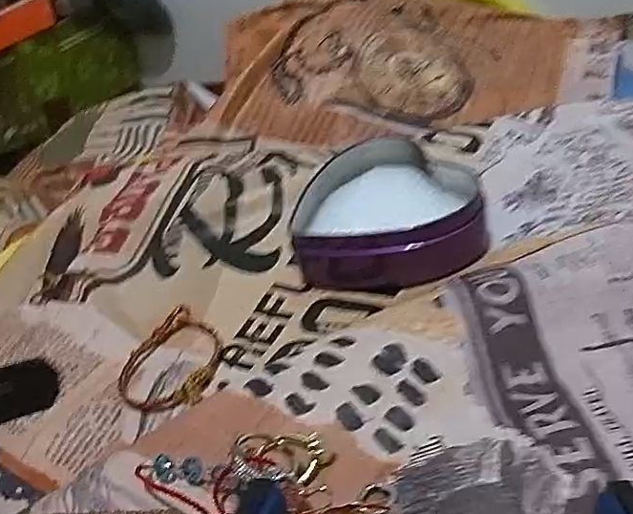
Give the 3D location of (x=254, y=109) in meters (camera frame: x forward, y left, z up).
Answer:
(0.610, 0.069, 0.156)

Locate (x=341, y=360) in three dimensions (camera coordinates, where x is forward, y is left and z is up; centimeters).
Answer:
(21.0, -0.9, -3.7)

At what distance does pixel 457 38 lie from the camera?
0.669 meters

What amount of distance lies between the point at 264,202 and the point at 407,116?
264mm

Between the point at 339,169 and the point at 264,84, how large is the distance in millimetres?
316

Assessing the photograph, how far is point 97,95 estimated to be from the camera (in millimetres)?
1630

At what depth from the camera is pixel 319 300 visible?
0.991ft

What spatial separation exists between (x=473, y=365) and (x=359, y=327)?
0.156 ft

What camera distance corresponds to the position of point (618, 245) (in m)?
0.238

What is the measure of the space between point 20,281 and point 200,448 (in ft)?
0.960

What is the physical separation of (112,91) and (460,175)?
5.307 feet

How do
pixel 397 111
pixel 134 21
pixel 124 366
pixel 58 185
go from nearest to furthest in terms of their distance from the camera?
pixel 124 366 → pixel 397 111 → pixel 58 185 → pixel 134 21

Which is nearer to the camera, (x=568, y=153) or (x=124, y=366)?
(x=124, y=366)

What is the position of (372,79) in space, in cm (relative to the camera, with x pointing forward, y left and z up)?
(60.2, -5.3, 18.7)

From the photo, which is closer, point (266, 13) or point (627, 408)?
point (627, 408)

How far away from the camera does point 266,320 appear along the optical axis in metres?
0.299

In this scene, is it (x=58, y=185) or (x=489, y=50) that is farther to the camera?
(x=58, y=185)

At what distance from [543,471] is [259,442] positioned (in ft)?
0.294

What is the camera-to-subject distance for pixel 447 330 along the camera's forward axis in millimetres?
211

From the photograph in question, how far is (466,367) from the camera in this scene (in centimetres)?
19.8

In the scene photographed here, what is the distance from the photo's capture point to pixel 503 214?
32.0cm

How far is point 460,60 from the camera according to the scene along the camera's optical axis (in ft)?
2.093

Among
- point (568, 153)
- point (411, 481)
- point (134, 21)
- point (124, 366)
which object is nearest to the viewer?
point (411, 481)
